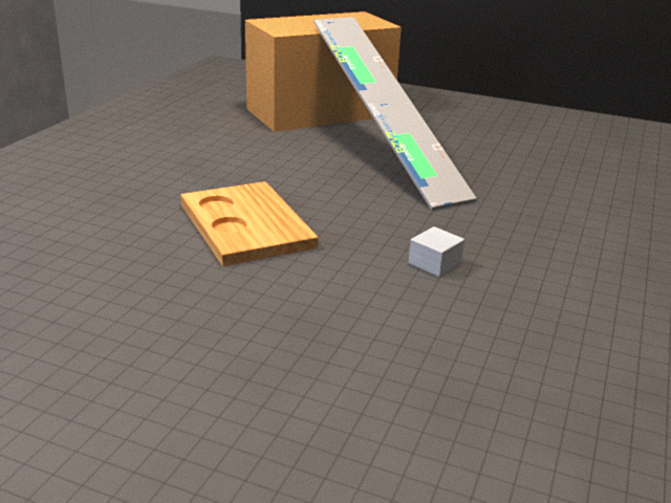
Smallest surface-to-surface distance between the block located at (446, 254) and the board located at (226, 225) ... 2.6 inches
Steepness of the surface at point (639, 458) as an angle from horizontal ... 0°
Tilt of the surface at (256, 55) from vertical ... 0°
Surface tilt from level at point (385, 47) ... 90°
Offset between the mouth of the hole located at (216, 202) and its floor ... 0.2 inches
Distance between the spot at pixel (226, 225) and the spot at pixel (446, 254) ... 6.4 inches
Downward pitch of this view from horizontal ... 29°
